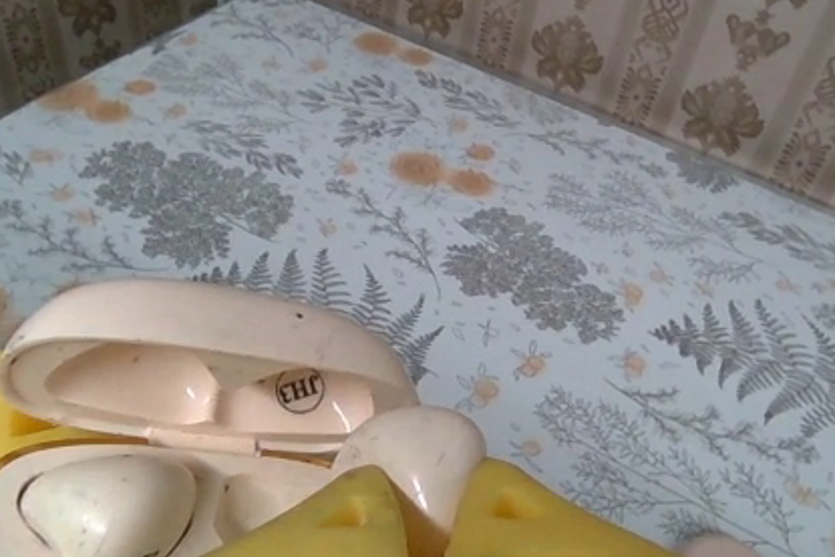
Which is physically smaller: the lid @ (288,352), or the tiny slippery earbud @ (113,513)?
=> The tiny slippery earbud.
To get to the lid, must the tiny slippery earbud move right or left in the picture?
=> Right.
To drag the lid across to the tiny slippery earbud, does it go up or down in the image?
=> Down.
